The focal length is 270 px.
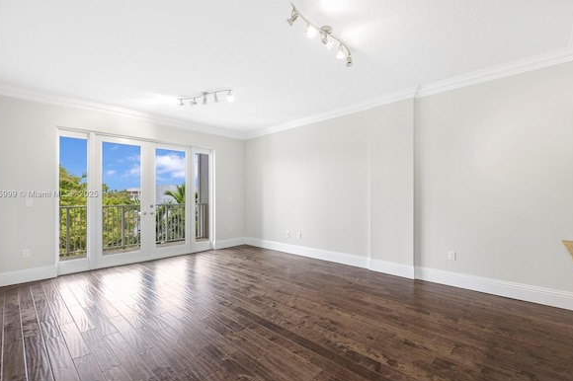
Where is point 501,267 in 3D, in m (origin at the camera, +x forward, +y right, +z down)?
(3.26, 2.64, 0.96)

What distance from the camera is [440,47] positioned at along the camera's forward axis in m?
2.86

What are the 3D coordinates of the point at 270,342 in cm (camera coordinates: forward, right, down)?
(226, -14, 131)

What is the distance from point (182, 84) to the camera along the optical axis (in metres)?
3.75

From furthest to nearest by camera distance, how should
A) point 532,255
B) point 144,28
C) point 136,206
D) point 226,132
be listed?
point 226,132
point 136,206
point 532,255
point 144,28

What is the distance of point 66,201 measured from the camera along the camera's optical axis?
14.5 ft

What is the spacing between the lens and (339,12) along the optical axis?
2.30 metres

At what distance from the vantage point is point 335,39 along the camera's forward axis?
2696mm

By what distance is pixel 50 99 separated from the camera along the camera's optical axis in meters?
4.09

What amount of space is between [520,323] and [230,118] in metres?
5.23

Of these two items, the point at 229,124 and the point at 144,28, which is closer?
the point at 144,28

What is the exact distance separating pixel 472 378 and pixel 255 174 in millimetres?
5470

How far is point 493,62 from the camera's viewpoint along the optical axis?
3.17 meters

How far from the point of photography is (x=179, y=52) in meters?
2.93

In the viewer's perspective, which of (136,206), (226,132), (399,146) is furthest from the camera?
(226,132)

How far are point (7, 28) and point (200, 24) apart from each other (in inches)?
69.4

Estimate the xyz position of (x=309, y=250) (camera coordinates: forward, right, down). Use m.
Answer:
(5.38, 0.47, 1.21)

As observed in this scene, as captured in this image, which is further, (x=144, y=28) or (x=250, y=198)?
(x=250, y=198)

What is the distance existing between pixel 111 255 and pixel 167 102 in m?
2.86

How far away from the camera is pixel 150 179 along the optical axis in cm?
520

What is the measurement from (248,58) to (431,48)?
1.99m

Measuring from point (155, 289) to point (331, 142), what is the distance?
3.76m
